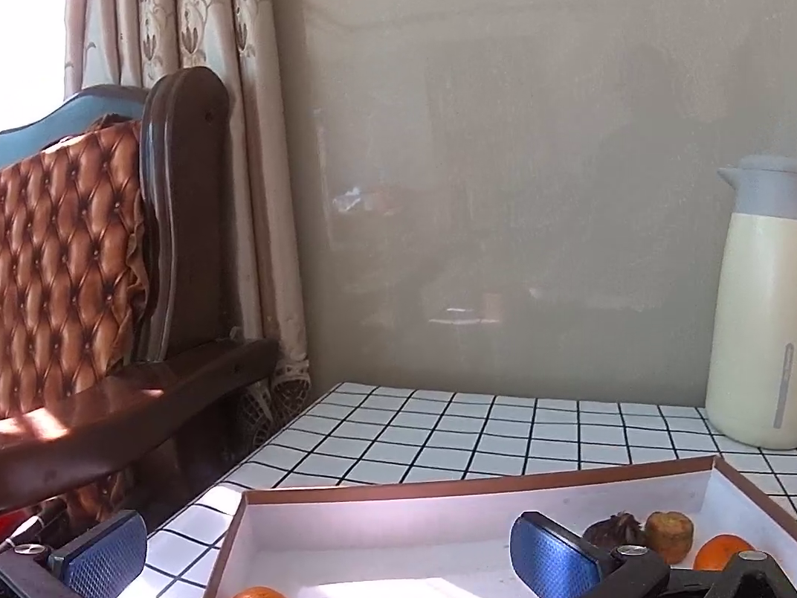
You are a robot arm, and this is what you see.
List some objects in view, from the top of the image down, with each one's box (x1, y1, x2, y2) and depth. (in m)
dark brown fruit: [582, 512, 647, 550]; 0.290 m
orange fruit: [693, 534, 754, 570]; 0.246 m

